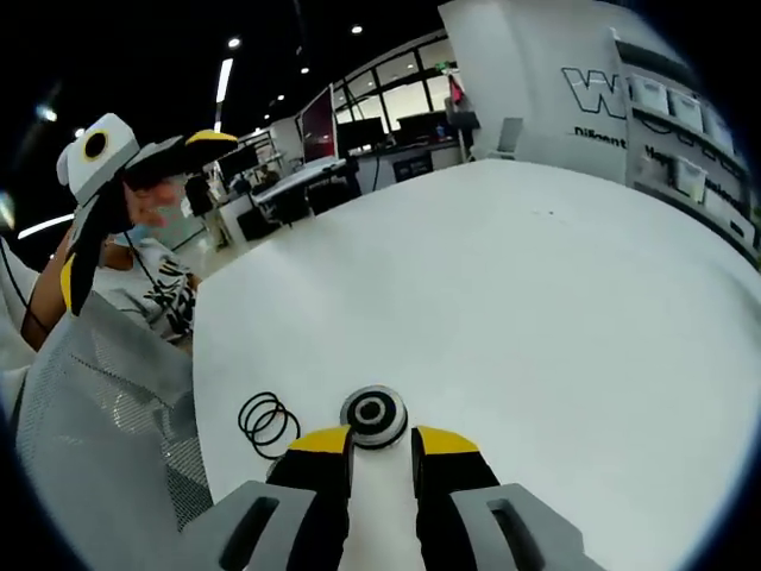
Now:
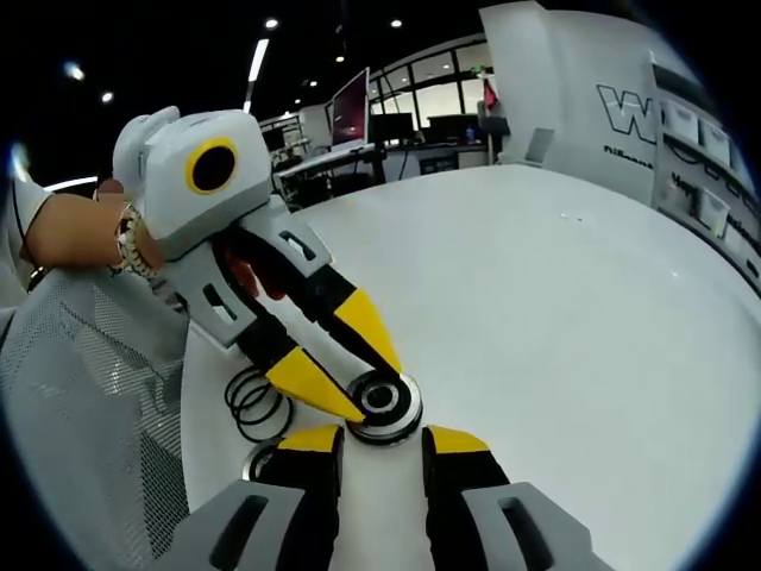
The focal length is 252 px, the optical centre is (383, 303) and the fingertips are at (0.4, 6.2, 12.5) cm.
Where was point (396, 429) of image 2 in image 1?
[386, 435]
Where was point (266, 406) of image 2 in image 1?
[276, 427]
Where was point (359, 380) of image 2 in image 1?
[352, 397]
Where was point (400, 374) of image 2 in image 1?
[386, 389]
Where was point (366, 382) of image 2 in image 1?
[358, 398]
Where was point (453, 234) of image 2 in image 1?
[430, 245]
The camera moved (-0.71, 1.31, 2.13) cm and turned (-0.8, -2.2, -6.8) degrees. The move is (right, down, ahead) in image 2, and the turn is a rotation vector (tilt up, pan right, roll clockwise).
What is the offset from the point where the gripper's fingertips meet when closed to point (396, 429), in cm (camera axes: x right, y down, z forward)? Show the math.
Match in image 1: (386, 435)
Lens distortion: too large to triangulate
Estimated depth ≈ 11.0 cm
Right of the camera ≈ 0.6 cm
Down from the camera ≈ 6.0 cm
Offset = (right, down, depth) - fingertips = (0.6, 6.0, 11.0) - (0.4, 6.2, 12.5) = (0.2, -0.2, -1.5) cm
Is that point where the fingertips would close? yes
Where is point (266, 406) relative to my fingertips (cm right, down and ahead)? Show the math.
Match in image 1: (276, 427)
Lens distortion: too large to triangulate
Estimated depth ≈ 14.7 cm
Right of the camera ≈ -7.9 cm
Down from the camera ≈ 7.0 cm
Offset = (right, down, depth) - fingertips = (-7.9, 7.0, 14.7) - (0.4, 6.2, 12.5) = (-8.3, 0.8, 2.2) cm
Is that point where the fingertips would close? no
